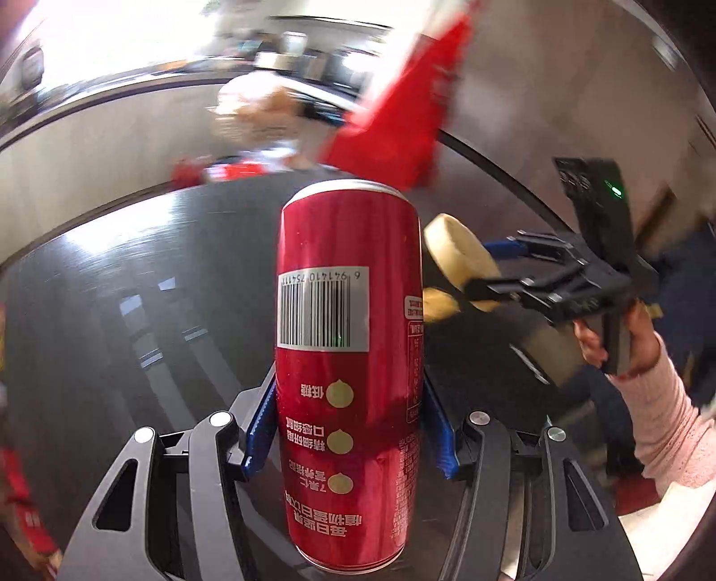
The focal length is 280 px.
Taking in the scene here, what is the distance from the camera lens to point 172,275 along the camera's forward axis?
33.9cm

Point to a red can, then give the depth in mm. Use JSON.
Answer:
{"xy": [347, 371], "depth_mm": 80}

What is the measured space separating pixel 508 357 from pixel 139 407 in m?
0.579

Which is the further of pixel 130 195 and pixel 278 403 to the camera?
pixel 130 195

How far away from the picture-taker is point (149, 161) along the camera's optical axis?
4.058 feet

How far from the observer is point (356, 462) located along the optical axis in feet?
0.255

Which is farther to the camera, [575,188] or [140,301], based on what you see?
[140,301]

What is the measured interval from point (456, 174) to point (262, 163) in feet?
2.946

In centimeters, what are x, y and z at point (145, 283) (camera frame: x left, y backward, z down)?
(29.4, -31.2, -2.8)

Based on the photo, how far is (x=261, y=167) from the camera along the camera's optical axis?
113.2 cm

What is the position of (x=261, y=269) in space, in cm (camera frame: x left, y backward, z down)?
(13.8, -40.2, -5.1)

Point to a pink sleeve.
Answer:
(666,424)

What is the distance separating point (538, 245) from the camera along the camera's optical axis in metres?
0.260

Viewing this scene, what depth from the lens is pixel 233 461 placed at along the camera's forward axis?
0.065m

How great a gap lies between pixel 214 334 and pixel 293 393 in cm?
27.1

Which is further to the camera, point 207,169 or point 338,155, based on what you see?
point 207,169

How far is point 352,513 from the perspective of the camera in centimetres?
7.6

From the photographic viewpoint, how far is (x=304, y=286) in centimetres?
8.6

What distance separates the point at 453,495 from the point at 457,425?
11.43 inches
